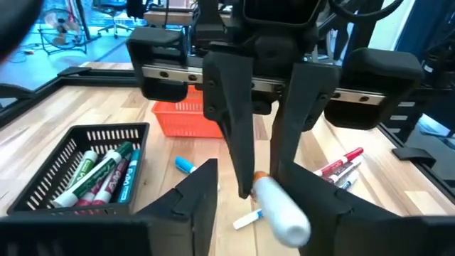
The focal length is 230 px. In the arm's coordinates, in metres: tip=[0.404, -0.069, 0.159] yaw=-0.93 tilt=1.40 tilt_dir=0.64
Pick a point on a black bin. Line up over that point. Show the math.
Black bin: pixel (100, 138)
Spot straight below the gripper: (249, 179)
Error right in the picture ≈ -0.203 m
Error up in the picture ≈ 0.204 m
Picture right, in the arm's axes = (cos(yaw), sin(yaw)) = (cos(-0.93), sin(-0.93)) = (0.598, -0.802)
Picture up, in the arm's axes = (-sin(yaw), cos(yaw)) = (0.802, 0.598)
Move = error right × picture right + error up × picture up = -0.203 × (0.598, -0.802) + 0.204 × (0.802, 0.598) = (0.042, 0.285) m
Goal = tip + move = (0.404, -0.069) + (0.042, 0.285) = (0.446, 0.216) m
Distance to move = √(0.042² + 0.285²) = 0.288 m
Lined up already (within 0.02 m)? 0.288 ≥ 0.02, so no
